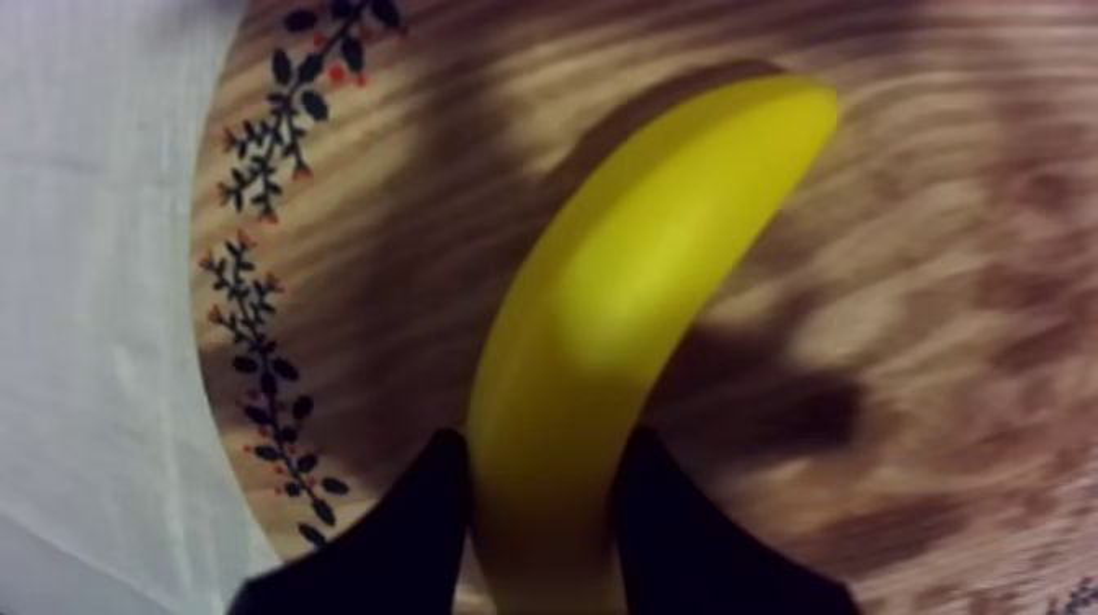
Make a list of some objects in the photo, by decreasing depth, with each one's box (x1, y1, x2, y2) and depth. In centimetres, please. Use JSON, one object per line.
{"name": "white tablecloth", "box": [0, 0, 276, 615], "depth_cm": 17.5}
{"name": "round wooden placemat", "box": [193, 0, 1098, 613], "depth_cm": 13.5}

